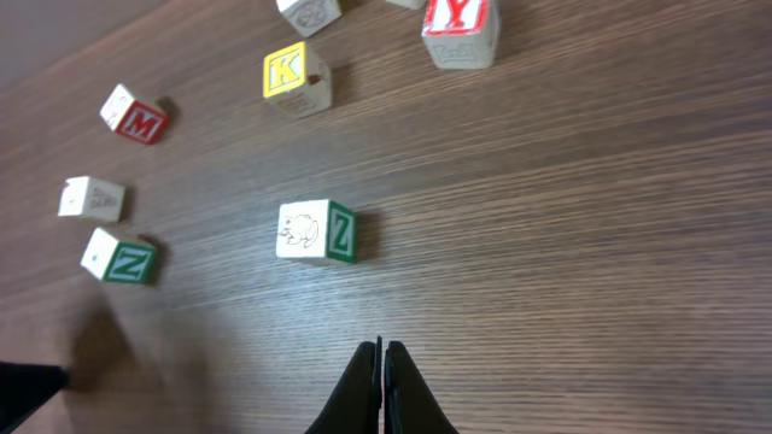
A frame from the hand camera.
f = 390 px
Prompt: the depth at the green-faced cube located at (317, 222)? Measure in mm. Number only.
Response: 196

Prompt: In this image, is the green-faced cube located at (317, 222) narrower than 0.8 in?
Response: no

